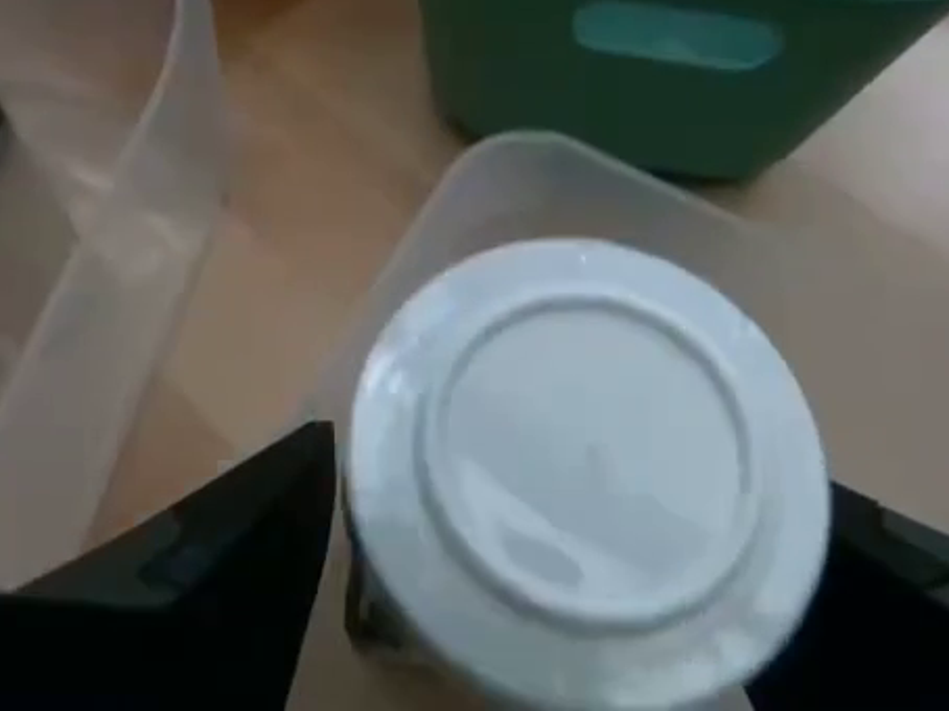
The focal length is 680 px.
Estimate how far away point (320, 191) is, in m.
0.205
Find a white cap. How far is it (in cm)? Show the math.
Position in the image: (588, 477)
Edges: (348, 475), (824, 475)
Size in the image = 824 − 348 = 476 px
True size ≈ 4.9 cm
Depth = focal length × true size ÷ size in the image = 680 × 4.9 ÷ 476 = 7.0 cm
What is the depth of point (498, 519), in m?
0.064
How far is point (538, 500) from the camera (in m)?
0.065
